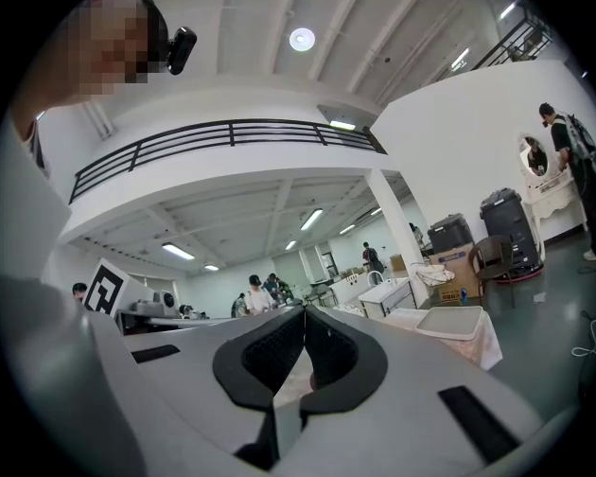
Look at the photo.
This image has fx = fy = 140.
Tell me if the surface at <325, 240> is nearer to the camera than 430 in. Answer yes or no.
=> Yes
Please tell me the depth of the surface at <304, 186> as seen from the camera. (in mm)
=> Around 2501 mm
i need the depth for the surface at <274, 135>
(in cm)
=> Around 196.2 cm
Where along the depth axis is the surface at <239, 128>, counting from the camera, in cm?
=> Around 178.3 cm
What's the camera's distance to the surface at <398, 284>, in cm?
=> Around 168.2 cm
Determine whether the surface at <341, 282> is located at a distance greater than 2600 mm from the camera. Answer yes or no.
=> Yes
